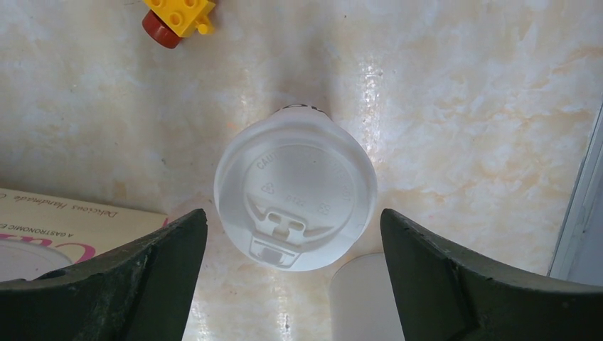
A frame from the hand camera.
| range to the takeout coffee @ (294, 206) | 16.1 cm |
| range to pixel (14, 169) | 29.0 cm |
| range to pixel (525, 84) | 24.7 cm |
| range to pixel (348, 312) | 28.0 cm |
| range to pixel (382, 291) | 27.6 cm |
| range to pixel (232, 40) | 23.9 cm |
